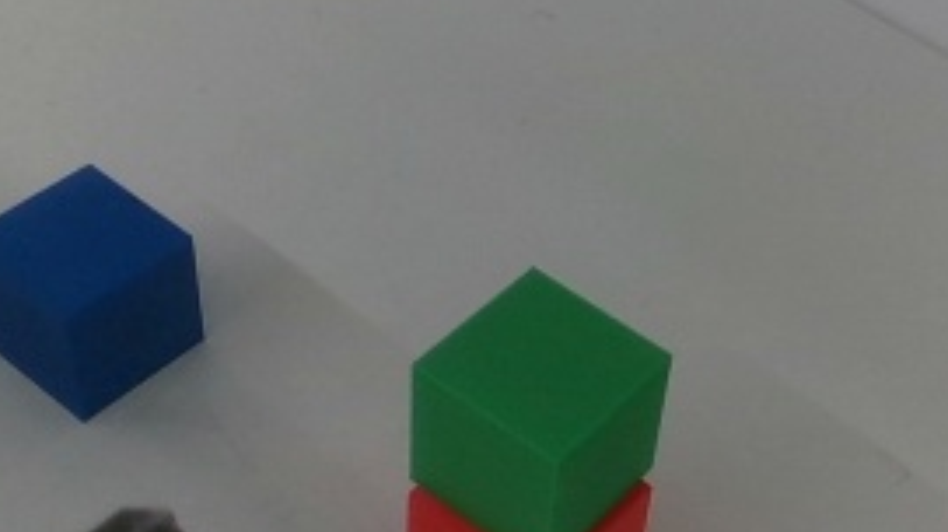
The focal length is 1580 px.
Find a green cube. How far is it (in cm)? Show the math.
Position in the image: (540, 386)
Edge pixels: (462, 511), (604, 316)
Span in the image = √((604 − 462)² + (511 − 316)²) = 241 px
Physical span ≈ 6.7 cm
Distance = focal length × physical span ÷ span in the image = 1580 × 6.7 ÷ 241 = 43.9 cm
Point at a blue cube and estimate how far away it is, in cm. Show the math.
Position in the image: (82, 260)
Edge pixels: (26, 201), (149, 376)
Span in the image = √((149 − 26)² + (376 − 201)²) = 214 px
Physical span ≈ 7.0 cm
Distance = focal length × physical span ÷ span in the image = 1580 × 7.0 ÷ 214 = 51.7 cm
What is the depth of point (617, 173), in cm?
62.8
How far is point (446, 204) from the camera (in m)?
0.61
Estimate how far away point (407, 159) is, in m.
0.62
